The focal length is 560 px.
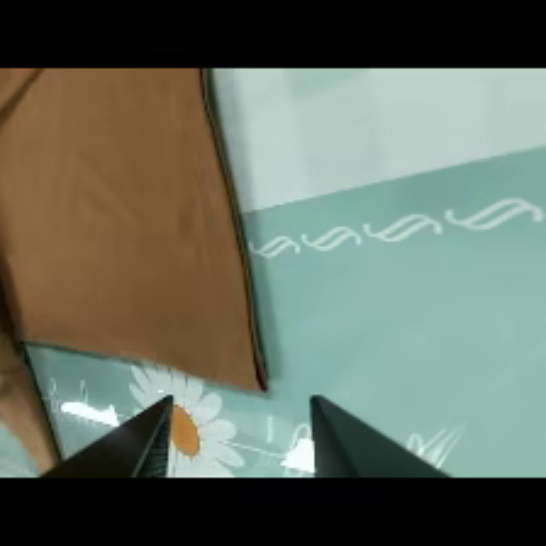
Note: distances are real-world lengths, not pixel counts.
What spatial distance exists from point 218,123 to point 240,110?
0.02 meters

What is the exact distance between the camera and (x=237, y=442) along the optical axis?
0.35 m

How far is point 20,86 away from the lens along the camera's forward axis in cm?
37.7

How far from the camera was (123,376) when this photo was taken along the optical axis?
43.0 cm

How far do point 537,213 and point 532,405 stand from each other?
7.1 cm

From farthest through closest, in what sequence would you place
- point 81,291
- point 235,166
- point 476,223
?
point 81,291 → point 235,166 → point 476,223

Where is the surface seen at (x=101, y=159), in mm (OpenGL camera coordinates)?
(-84, 89, -347)

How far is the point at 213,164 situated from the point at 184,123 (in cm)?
2.7

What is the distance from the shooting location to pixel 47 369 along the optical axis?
530mm

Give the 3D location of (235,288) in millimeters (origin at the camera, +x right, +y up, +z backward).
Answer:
(-1, 8, -298)

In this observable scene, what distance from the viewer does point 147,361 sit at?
1.291 ft

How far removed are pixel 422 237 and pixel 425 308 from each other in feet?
0.10

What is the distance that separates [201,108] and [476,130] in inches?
5.27

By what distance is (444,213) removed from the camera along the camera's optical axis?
205mm

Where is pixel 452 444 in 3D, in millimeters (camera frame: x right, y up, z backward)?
(92, -60, -238)

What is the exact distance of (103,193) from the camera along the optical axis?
1.169 feet

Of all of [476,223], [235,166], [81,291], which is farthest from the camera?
[81,291]

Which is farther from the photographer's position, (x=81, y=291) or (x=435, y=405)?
(x=81, y=291)

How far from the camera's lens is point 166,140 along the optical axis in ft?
0.97

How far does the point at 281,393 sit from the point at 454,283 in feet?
0.41

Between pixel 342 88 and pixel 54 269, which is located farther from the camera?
pixel 54 269

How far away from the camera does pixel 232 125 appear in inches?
10.42

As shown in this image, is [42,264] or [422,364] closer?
[422,364]
